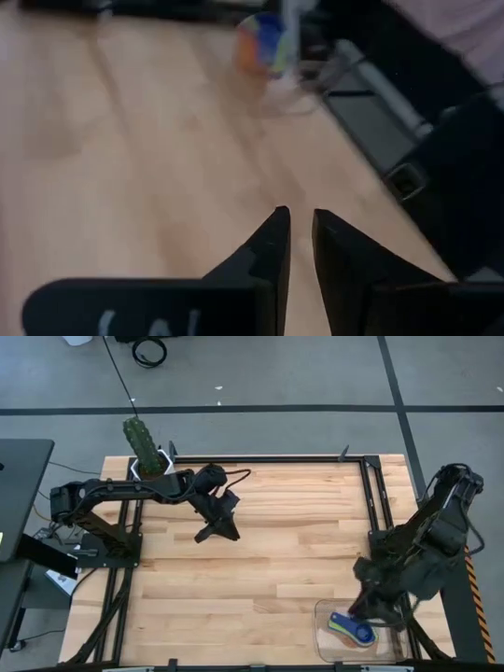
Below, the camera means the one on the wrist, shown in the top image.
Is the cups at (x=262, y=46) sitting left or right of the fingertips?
left
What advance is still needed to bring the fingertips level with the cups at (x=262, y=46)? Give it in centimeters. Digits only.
39.8
